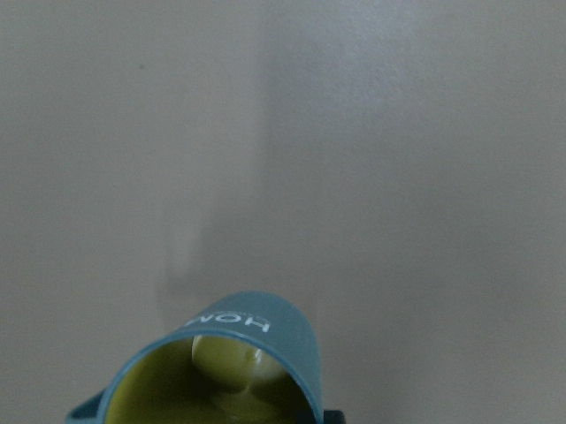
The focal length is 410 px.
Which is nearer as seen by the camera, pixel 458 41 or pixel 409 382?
pixel 409 382

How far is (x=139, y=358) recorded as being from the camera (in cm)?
16.9

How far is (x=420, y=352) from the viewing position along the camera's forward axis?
0.267 metres

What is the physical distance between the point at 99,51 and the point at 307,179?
7.65 inches

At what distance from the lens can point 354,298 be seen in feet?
0.905

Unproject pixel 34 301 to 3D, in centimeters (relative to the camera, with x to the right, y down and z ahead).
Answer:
(-18.4, 6.7, 30.0)

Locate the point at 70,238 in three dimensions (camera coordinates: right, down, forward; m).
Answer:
(-0.159, 0.020, 0.304)

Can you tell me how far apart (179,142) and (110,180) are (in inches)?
2.31

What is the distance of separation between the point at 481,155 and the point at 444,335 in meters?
0.123

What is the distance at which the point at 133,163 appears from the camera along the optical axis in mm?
306

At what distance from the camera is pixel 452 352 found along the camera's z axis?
265 millimetres

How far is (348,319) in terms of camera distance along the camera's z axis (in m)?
0.275

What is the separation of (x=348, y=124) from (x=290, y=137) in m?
0.042

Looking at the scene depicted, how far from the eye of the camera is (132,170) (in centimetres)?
30.5

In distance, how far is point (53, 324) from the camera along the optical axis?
29.6cm

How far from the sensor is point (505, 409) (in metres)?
0.257

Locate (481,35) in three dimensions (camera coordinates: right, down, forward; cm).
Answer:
(14.0, -12.5, 29.0)

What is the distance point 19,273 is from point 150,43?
200 millimetres

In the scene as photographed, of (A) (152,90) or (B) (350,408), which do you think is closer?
(B) (350,408)

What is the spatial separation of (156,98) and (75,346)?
191 millimetres
